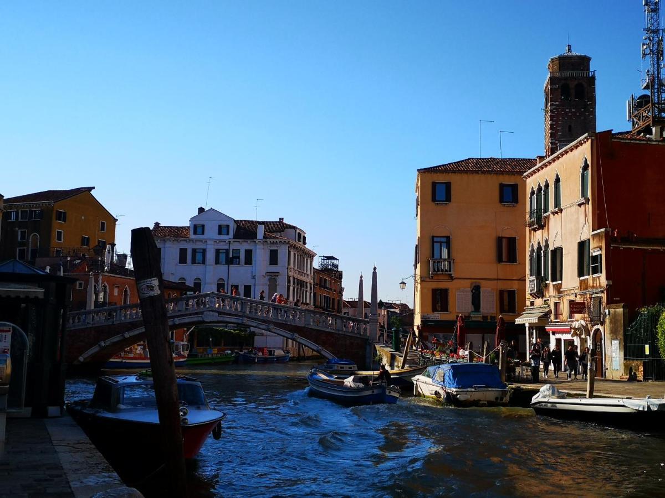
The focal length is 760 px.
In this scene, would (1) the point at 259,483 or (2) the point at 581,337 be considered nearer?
(1) the point at 259,483

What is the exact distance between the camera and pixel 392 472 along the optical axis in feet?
39.8

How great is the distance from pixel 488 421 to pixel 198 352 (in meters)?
33.2

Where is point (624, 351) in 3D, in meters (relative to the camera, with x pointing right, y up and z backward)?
(8.02, -2.82, -20.97)

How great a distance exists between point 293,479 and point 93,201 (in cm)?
4463

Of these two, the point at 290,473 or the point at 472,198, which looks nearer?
the point at 290,473

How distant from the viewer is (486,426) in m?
16.7

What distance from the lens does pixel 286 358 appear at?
2055 inches

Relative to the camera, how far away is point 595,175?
2353cm

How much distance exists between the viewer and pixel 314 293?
6719 centimetres

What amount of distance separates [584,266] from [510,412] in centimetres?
748

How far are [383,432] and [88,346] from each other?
1873cm

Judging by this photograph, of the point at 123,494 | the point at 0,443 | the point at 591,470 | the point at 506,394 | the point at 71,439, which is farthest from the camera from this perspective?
the point at 506,394

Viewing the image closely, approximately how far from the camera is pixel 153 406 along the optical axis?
12.1 meters

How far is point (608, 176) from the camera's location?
23.6 m

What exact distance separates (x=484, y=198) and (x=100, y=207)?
29600 mm

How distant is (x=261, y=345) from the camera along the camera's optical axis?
2215 inches

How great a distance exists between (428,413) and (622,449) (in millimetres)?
5949

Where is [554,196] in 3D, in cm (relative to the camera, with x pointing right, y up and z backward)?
(787, 187, -2702)

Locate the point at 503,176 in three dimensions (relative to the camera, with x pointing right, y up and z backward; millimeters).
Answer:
(8039, 3427, -35938)

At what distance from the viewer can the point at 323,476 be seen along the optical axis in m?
11.9

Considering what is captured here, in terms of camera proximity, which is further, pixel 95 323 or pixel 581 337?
pixel 95 323

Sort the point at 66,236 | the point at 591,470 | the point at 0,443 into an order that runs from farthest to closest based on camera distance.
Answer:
the point at 66,236
the point at 591,470
the point at 0,443
